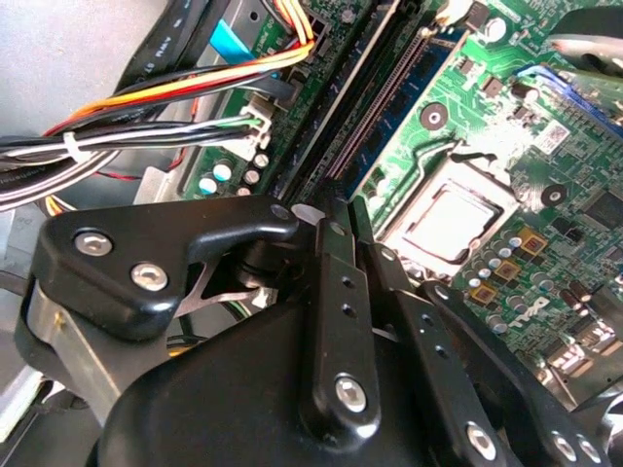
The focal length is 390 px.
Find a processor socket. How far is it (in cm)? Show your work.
Location: (461, 204)
Opposite edges: (416, 262), (487, 174)
Size in the image = √((487 - 416)² + (262 - 174)²) = 113 px
Real size ≈ 5.4 cm
Distance = focal length × real size / size in the image = 390 × 5.4 / 113 = 18.6 cm
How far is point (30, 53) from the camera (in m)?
0.165
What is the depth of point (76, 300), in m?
0.070
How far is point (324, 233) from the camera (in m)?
0.123
